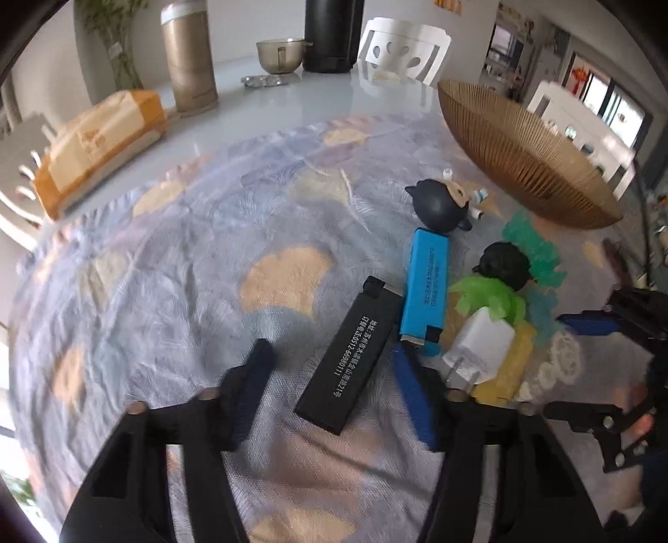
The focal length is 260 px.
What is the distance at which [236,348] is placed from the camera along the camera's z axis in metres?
0.12

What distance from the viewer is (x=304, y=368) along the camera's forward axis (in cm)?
12.0

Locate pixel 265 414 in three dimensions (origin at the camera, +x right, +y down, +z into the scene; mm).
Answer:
(-31, 63, 106)

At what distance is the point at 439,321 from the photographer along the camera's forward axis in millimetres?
125

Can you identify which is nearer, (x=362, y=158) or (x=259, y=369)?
(x=259, y=369)

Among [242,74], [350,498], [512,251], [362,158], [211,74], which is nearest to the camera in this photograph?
[350,498]

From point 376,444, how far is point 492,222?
0.20 meters

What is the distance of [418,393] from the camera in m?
0.09

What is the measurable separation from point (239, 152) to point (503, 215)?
0.26 m

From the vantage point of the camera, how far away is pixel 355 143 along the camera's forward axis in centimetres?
23.2

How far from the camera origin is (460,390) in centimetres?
7.8

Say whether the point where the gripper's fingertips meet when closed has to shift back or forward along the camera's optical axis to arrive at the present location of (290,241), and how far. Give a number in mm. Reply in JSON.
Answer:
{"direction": "forward", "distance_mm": 30}

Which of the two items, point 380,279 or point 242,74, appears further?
point 242,74

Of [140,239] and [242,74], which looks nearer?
[140,239]

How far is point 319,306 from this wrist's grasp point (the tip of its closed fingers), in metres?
0.02

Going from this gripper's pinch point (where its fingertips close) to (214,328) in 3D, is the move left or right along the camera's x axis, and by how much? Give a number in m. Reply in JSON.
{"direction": "left", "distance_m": 0.062}

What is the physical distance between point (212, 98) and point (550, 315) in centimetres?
47.4

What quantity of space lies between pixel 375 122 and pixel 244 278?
0.25 metres

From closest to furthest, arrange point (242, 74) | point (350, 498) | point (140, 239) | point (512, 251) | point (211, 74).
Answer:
point (350, 498) → point (512, 251) → point (140, 239) → point (211, 74) → point (242, 74)

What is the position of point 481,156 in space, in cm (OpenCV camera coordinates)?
(13.2, -10.8, 18.0)

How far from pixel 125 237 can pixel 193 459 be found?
18.4cm

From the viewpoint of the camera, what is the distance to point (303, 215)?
0.17 m

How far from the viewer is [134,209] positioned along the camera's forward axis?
171 millimetres

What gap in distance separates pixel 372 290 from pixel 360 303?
0.033 ft

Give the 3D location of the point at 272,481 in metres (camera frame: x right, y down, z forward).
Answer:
(-0.027, 0.092, 0.088)

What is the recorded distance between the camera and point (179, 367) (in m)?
0.11

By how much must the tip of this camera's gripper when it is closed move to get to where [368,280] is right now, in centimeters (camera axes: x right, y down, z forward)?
(2.0, -3.4, 0.7)
